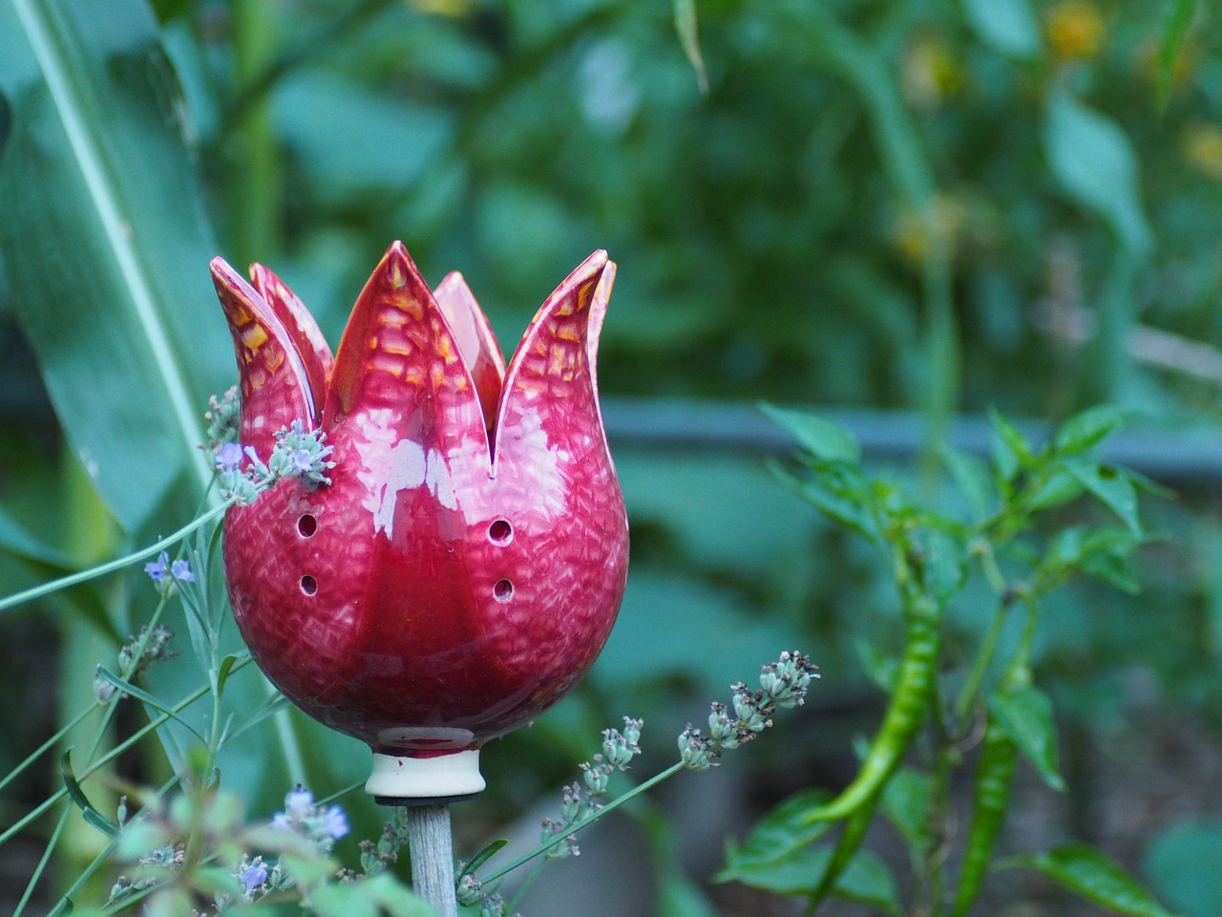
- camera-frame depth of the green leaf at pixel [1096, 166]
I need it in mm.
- approx. 684 mm
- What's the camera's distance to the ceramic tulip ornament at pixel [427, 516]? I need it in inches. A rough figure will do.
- approx. 15 in
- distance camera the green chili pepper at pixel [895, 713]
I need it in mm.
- approx. 486 mm
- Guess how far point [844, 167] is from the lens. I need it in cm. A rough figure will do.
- approx. 97 cm
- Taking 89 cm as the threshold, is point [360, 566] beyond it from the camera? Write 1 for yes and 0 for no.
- 0
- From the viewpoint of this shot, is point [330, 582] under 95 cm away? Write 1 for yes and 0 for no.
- 1
